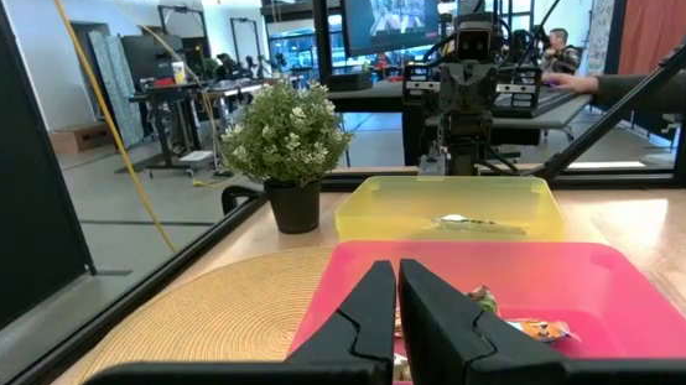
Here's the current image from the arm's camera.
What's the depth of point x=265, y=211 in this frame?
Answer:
72.2 cm
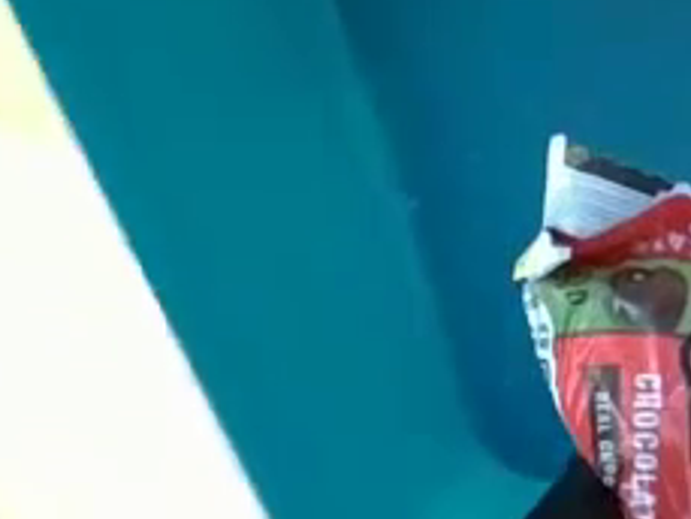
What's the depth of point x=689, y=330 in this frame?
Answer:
8.4 cm
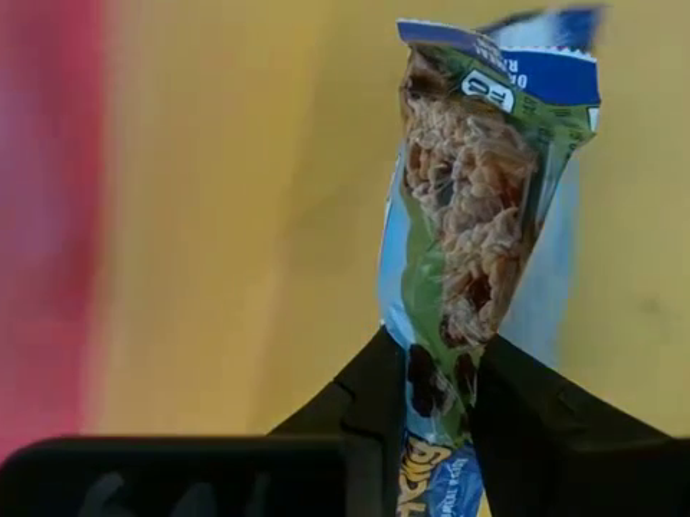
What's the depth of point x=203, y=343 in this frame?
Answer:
16.4 cm
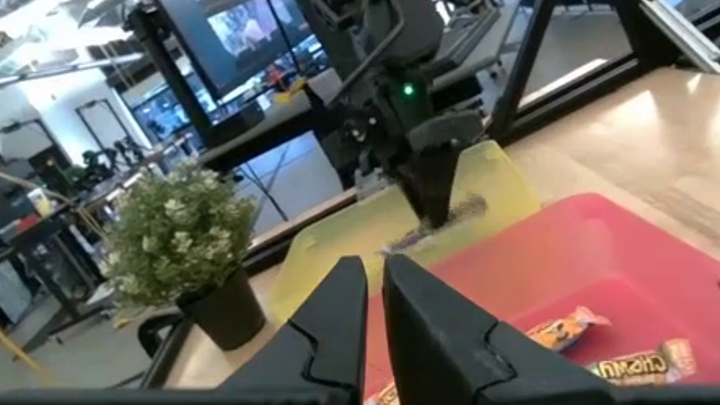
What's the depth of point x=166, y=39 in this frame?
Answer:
123.5 cm
